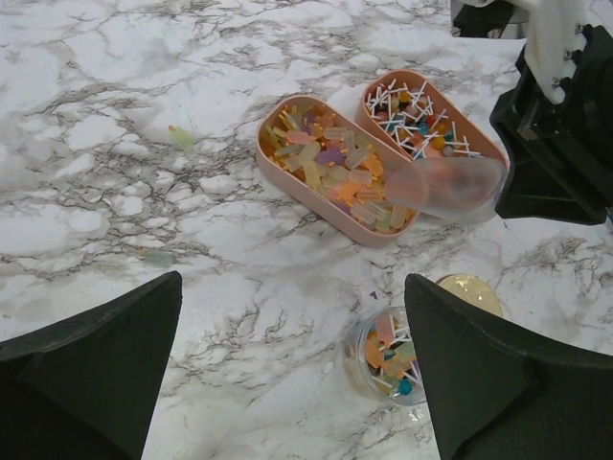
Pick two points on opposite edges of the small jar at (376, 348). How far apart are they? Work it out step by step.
Physical size: about 8.0 cm
Edges: (369, 317), (389, 401)
Size in pixels = sqrt((389 - 369)^2 + (401 - 317)^2) = 86 px
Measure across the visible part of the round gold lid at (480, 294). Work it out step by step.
Physical size: about 6.7 cm
Edges: (448, 276), (501, 306)
Size in pixels = sqrt((501 - 448)^2 + (306 - 276)^2) = 61 px
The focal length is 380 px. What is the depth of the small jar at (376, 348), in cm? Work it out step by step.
Distance = focal length * physical size / size in pixels = 380 * 8.0 / 86 = 35.3 cm
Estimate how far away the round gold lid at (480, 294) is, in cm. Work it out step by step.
Distance = focal length * physical size / size in pixels = 380 * 6.7 / 61 = 41.7 cm
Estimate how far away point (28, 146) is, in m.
0.39
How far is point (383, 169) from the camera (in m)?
0.43
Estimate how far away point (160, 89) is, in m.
0.44
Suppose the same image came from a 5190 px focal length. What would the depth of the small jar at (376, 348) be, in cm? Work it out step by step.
Distance = focal length * physical size / size in pixels = 5190 * 8.0 / 86 = 482.8 cm
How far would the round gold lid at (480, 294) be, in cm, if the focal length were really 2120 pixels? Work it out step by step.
Distance = focal length * physical size / size in pixels = 2120 * 6.7 / 61 = 232.9 cm
